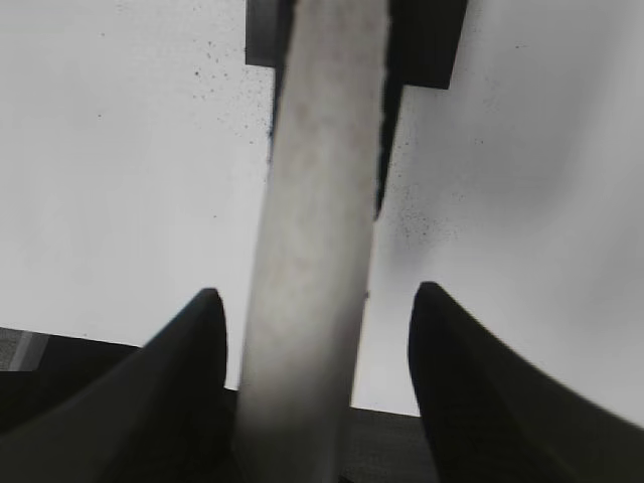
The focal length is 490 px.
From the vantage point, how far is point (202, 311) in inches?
4.06

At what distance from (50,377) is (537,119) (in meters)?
0.52

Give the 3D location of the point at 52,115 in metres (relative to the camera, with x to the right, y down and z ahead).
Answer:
(-0.115, -0.046, 0.212)

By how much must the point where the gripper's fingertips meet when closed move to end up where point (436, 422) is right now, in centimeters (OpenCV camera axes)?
(2.4, 1.6, -1.9)

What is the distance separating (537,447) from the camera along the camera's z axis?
0.199ft

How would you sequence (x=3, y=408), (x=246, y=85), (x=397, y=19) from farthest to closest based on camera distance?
(x=3, y=408) > (x=246, y=85) > (x=397, y=19)

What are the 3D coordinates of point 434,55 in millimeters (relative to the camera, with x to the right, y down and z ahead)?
(41, -62, 184)

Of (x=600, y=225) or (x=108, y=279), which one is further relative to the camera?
(x=108, y=279)

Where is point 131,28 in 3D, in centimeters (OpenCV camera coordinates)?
(-7.4, -7.5, 19.2)

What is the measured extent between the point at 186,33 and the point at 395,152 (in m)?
0.10

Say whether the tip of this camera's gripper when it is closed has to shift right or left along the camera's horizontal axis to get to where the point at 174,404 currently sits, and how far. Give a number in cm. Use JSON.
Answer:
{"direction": "left", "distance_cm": 2.4}

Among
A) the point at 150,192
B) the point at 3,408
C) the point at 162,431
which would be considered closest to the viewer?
the point at 162,431

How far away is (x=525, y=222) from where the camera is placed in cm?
21.9

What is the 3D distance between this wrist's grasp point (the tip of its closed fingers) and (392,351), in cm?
15.3

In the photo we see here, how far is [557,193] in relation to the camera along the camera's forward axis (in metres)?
0.21

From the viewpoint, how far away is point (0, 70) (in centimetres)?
20.4

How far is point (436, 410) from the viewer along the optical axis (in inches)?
4.02

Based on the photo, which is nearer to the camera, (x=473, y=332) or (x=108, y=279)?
(x=473, y=332)

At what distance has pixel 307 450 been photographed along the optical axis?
3.15 inches

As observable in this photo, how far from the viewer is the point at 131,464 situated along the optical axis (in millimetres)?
65

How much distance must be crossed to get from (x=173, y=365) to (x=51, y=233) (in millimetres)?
191

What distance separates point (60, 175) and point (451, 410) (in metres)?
0.20

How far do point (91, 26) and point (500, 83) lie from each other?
160 mm

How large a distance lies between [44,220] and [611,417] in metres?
0.24

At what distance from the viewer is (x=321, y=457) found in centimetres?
8.1

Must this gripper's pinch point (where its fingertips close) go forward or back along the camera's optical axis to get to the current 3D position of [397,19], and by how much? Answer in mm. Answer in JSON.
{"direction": "forward", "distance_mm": 57}

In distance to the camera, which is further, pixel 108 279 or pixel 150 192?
pixel 108 279
